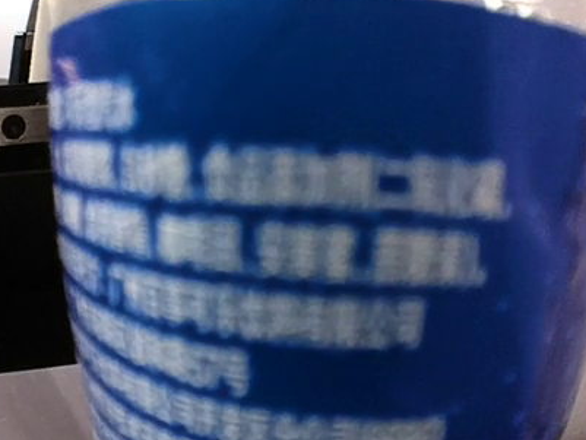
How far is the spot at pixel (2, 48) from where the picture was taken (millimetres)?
444 mm

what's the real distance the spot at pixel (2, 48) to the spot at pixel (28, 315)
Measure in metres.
0.463 m

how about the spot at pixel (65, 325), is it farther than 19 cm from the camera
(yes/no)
no

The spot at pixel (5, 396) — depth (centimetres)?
51.6 cm

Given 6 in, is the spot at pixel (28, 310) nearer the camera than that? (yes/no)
yes

